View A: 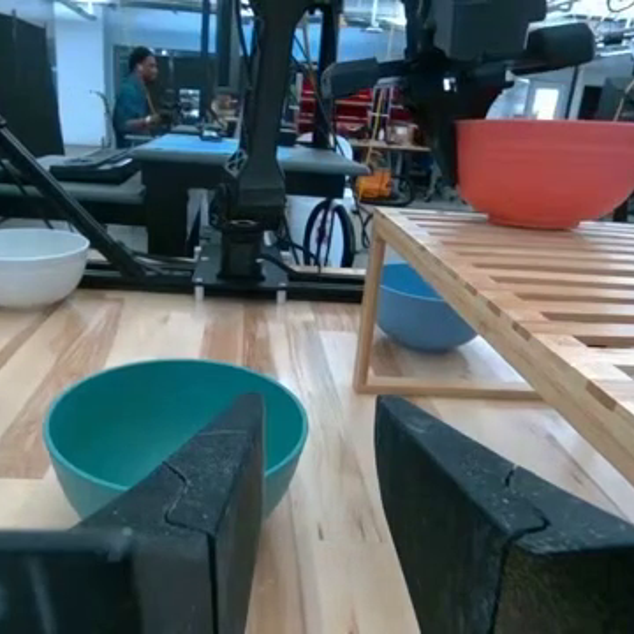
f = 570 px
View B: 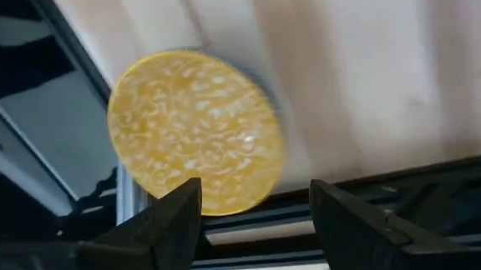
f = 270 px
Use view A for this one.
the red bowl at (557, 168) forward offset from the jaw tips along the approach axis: 26.3 centimetres.
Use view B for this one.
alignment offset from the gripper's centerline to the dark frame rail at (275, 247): Right 2.5 centimetres; down 10.3 centimetres.
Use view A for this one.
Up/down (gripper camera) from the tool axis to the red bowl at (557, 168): Up.
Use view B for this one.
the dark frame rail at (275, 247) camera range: 22.4 centimetres.
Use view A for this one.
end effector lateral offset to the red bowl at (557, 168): Right 16.5 centimetres.
